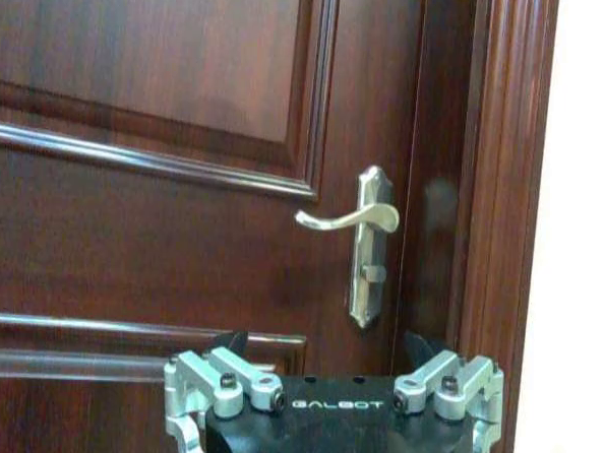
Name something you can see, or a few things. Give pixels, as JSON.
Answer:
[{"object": "handle", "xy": [359, 221]}]

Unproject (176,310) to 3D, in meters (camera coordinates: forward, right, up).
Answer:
(0.371, -0.141, -0.070)

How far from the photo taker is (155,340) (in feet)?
1.21

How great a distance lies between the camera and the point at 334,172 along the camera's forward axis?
0.41m

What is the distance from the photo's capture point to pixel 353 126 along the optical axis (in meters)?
0.41

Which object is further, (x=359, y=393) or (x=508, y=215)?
(x=508, y=215)

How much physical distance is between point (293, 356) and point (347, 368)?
0.07 metres

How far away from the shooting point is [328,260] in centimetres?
40.6

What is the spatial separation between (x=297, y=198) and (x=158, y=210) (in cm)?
15.6

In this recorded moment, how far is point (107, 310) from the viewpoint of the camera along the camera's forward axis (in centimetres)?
35.6

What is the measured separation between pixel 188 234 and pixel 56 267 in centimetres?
13.3

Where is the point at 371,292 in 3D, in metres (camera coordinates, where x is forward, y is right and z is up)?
(0.406, 0.085, -0.061)

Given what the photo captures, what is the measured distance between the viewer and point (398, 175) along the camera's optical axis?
1.386 feet

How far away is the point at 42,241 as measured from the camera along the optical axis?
341 millimetres

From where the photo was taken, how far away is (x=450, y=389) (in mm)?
121

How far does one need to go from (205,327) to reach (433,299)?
257mm

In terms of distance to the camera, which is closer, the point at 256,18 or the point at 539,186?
the point at 539,186

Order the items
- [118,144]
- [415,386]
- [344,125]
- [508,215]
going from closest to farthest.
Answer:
1. [415,386]
2. [508,215]
3. [118,144]
4. [344,125]
